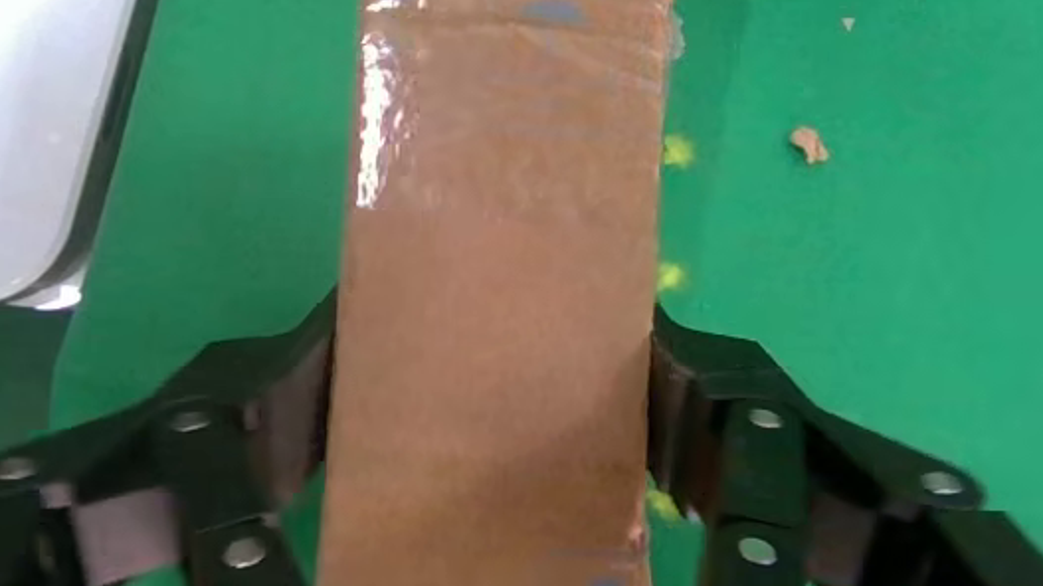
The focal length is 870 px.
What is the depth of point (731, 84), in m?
0.38
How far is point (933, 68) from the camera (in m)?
0.37
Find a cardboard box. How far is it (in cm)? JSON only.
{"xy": [485, 577], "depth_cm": 13.7}
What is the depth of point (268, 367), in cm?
12.9
